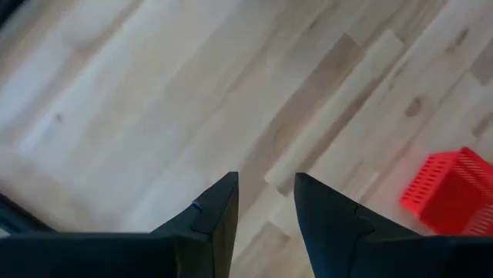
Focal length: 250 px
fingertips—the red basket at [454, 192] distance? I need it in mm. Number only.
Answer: 345
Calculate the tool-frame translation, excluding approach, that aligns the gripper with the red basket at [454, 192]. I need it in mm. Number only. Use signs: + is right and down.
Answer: 263, 120
